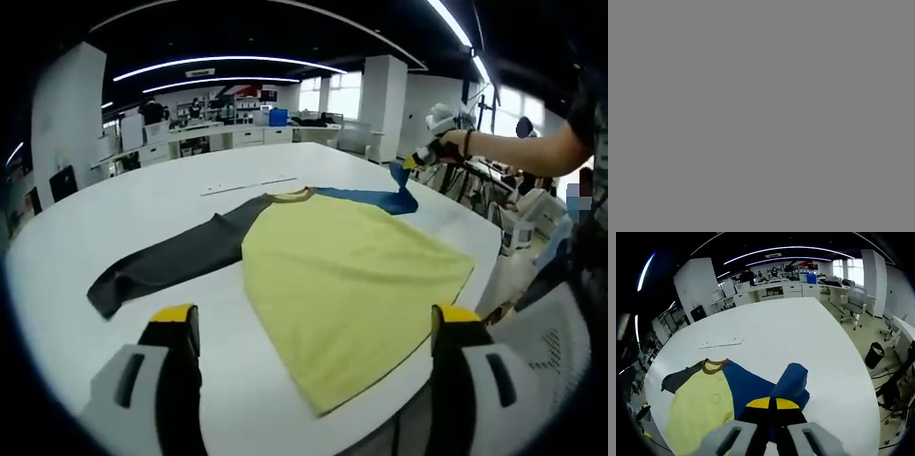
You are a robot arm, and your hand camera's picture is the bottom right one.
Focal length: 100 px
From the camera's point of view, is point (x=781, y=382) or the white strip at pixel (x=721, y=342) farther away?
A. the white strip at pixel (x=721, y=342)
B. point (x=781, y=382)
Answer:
A
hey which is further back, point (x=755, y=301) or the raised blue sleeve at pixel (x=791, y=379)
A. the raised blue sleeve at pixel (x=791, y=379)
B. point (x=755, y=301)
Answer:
B
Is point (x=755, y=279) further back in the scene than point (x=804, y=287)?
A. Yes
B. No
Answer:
A
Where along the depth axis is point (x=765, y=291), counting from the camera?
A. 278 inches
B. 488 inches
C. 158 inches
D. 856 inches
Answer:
C
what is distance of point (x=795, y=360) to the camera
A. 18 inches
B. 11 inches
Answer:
B
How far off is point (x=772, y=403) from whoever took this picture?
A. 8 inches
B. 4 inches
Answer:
B
